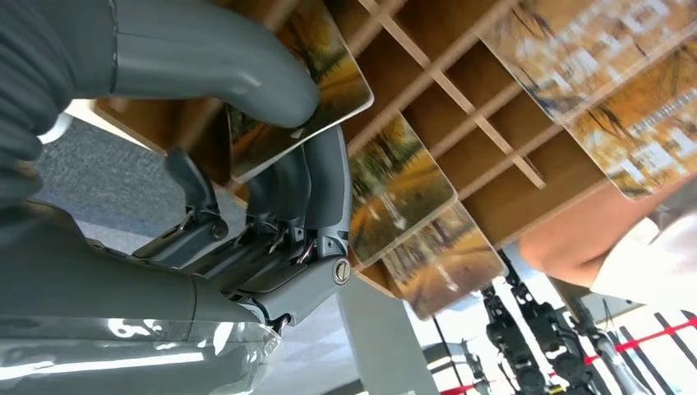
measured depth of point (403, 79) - 5.0 in
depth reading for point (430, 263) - 7.0 in
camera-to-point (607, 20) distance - 4.1 in
